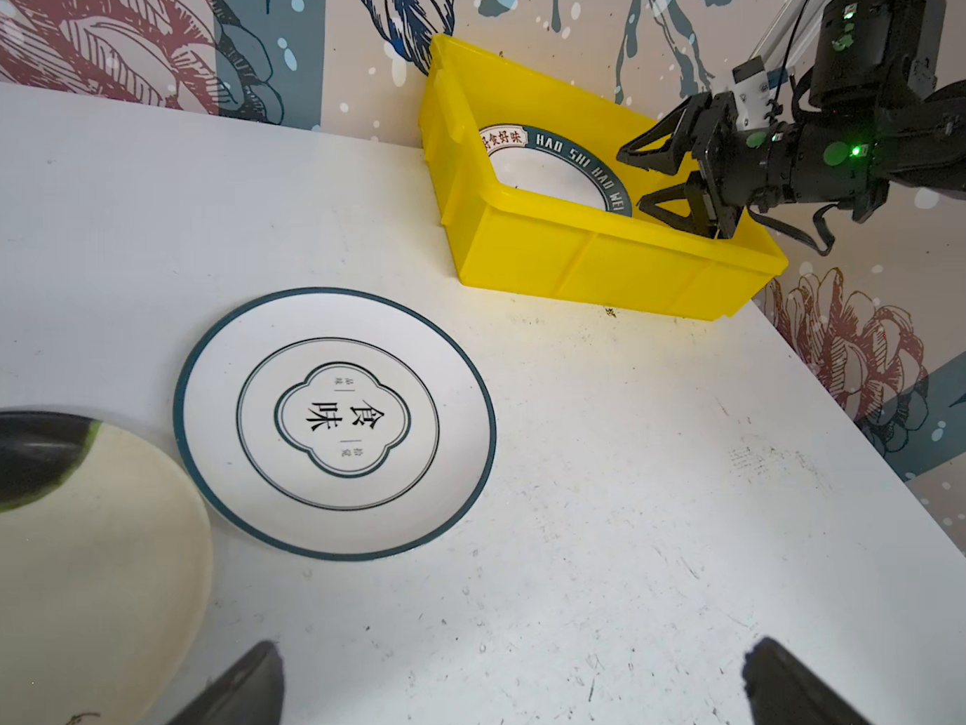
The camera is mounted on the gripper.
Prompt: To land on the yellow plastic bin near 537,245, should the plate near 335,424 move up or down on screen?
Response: up

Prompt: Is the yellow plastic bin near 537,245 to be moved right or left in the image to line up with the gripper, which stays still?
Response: left

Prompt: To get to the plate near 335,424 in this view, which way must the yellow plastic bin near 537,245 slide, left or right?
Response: left

